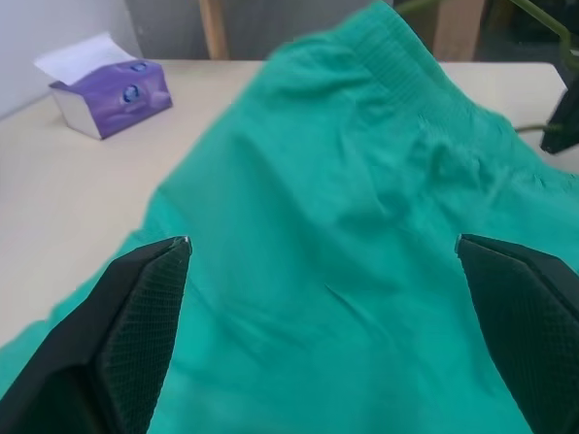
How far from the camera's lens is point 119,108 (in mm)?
477

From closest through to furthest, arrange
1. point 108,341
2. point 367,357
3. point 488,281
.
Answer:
1. point 108,341
2. point 488,281
3. point 367,357

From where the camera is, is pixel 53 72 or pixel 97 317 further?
pixel 53 72

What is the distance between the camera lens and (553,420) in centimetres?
6.6

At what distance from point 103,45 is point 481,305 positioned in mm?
597

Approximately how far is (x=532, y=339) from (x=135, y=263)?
0.257ft

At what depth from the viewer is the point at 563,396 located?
2.51 inches

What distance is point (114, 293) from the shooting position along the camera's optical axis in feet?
0.225

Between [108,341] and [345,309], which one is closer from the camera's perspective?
[108,341]

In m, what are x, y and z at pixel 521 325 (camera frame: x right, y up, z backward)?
(0.046, -0.022, -0.075)

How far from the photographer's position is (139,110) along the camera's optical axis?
494 millimetres

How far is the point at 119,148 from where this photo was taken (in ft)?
1.468

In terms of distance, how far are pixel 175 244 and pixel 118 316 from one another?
32mm

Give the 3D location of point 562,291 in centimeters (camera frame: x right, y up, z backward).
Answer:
(4.8, -1.3, -6.6)

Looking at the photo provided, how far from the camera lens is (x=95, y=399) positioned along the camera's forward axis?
0.059 metres

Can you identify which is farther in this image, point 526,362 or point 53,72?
point 53,72

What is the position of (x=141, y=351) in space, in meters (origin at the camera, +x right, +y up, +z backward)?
(-0.028, -0.025, -0.071)

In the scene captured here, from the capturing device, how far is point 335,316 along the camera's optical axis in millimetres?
196

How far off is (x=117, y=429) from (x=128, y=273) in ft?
0.088

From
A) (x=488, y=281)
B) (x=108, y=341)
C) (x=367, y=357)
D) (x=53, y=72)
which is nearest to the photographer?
(x=108, y=341)

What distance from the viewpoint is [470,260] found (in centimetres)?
9.6

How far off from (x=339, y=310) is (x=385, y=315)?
0.023 meters

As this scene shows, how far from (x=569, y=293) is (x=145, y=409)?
0.080m
